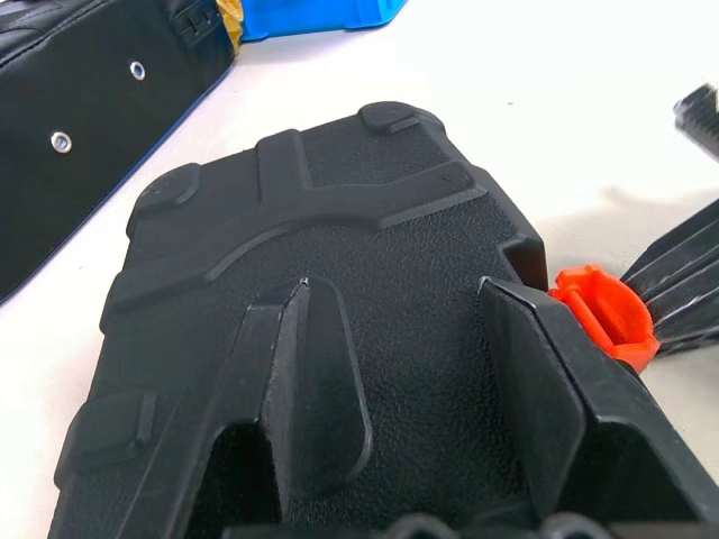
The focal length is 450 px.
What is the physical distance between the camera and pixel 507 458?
0.251 feet

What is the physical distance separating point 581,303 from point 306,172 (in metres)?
0.089

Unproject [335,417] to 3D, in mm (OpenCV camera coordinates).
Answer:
(-5, 28, 86)

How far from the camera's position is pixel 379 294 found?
10.4cm

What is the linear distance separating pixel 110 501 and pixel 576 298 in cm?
10.8

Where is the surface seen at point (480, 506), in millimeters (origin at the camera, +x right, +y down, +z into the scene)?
(20, 39, 72)

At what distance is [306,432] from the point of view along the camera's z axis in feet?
0.282

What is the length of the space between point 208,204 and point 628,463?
135 millimetres

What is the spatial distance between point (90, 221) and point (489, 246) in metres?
0.289

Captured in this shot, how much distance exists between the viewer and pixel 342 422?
8.5cm

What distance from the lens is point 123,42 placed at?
311mm

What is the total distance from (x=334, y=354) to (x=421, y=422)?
0.023m

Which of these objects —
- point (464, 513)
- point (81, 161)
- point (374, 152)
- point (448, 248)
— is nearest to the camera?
point (464, 513)

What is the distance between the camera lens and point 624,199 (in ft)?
0.589

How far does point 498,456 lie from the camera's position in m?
0.077

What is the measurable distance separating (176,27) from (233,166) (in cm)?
27.5

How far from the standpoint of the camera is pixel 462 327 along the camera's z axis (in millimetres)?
94

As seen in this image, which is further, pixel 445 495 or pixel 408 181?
pixel 408 181

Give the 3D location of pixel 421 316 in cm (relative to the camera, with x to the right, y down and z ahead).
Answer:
(1.4, 1.0, 9.8)

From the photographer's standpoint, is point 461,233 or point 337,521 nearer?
point 337,521

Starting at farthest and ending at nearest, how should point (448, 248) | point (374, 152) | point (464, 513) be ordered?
1. point (374, 152)
2. point (448, 248)
3. point (464, 513)

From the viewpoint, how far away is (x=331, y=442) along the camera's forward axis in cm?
8.4

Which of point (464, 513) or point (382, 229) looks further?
point (382, 229)
